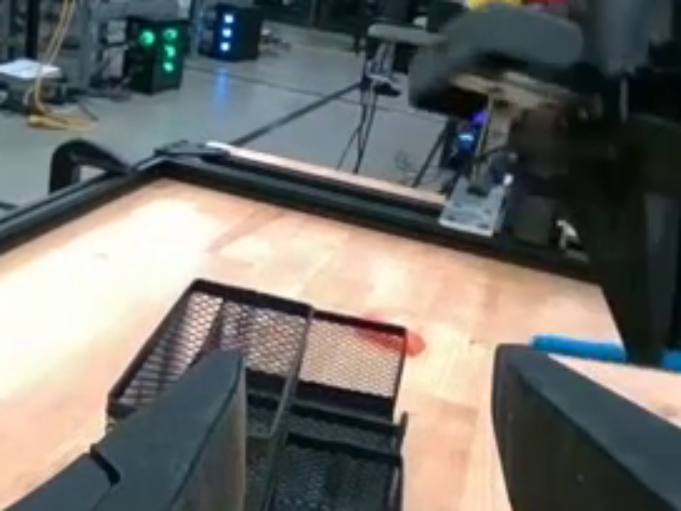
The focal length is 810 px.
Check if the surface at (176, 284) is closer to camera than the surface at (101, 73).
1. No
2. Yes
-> 2. Yes
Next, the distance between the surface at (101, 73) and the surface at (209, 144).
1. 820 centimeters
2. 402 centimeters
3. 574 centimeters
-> 2. 402 centimeters
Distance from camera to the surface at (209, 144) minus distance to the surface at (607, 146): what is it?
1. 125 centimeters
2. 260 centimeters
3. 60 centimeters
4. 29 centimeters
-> 3. 60 centimeters
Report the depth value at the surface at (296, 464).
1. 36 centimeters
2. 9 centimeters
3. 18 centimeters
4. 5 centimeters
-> 1. 36 centimeters
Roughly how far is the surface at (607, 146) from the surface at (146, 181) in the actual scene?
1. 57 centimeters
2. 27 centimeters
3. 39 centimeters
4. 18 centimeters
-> 1. 57 centimeters
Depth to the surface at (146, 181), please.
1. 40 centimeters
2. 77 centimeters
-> 2. 77 centimeters
